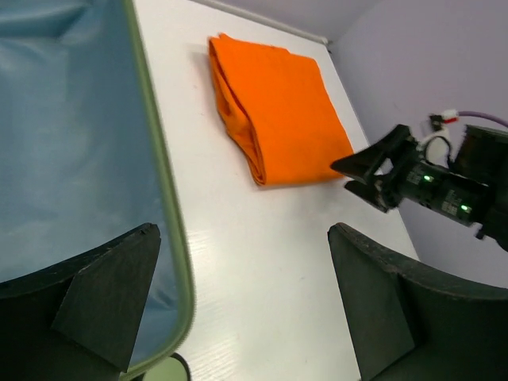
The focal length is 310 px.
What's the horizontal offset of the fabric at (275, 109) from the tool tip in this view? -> 4.0 cm right
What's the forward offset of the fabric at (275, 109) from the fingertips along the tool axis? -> around 36.3 cm
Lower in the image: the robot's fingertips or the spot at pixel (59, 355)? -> the spot at pixel (59, 355)
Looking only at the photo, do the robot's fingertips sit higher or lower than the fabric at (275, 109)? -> lower
